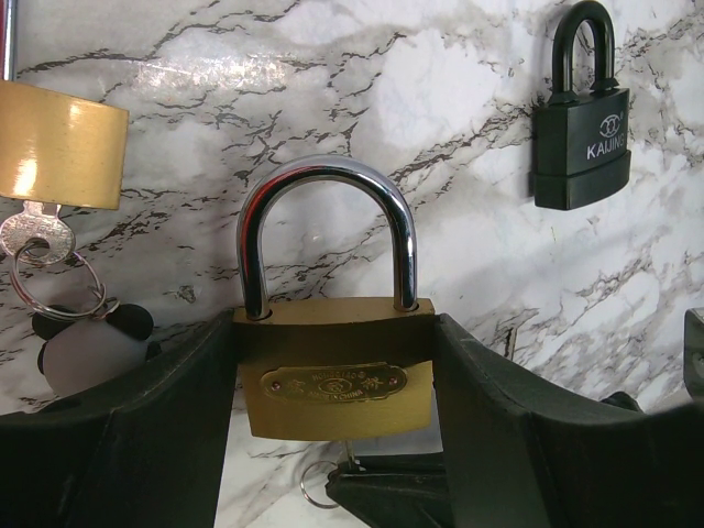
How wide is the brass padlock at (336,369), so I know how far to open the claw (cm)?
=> It's about 5.4 centimeters across.
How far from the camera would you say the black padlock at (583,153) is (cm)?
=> Close to 19.7 centimeters.
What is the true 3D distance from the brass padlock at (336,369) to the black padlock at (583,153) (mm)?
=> The distance is about 152 millimeters.
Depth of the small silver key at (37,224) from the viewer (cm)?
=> The depth is 10.7 centimeters.
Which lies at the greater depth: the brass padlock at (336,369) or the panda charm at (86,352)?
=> The brass padlock, I'd say.
